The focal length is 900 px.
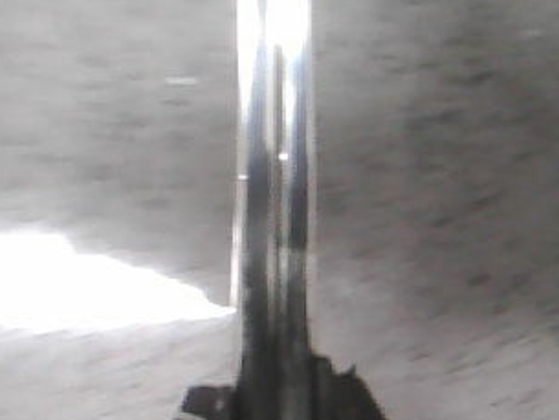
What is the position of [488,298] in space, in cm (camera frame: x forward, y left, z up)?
(19.3, -4.4, -1.9)

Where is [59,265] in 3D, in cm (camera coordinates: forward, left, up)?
(19.0, 4.7, -1.2)

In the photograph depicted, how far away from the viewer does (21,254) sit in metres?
0.19

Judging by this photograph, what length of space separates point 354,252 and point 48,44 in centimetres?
7.6

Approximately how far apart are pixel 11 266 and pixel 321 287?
0.07 meters

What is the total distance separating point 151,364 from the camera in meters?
0.20

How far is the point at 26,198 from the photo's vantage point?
0.19m

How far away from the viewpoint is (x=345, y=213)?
189mm

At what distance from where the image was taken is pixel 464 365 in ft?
0.64

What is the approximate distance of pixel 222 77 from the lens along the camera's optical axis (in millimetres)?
184

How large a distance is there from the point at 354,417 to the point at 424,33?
10.3cm

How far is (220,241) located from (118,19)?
0.164ft

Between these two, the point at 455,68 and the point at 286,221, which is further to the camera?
the point at 455,68

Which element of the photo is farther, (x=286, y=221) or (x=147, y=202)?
(x=147, y=202)

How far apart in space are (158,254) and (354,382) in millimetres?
85

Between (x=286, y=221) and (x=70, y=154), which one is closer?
(x=286, y=221)

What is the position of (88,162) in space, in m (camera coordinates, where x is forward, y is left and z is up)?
(0.186, 0.040, 0.010)

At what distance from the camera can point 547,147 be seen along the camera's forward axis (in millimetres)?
187

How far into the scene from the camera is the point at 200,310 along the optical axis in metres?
0.19

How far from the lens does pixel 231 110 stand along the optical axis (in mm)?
185
